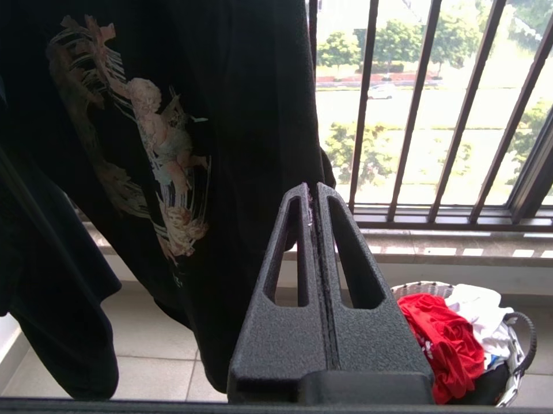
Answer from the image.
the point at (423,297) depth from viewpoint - 91.6 cm
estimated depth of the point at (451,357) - 74.3 cm
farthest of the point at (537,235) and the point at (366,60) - the point at (537,235)
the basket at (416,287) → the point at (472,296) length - 13.1 cm
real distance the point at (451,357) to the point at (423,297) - 19.1 cm
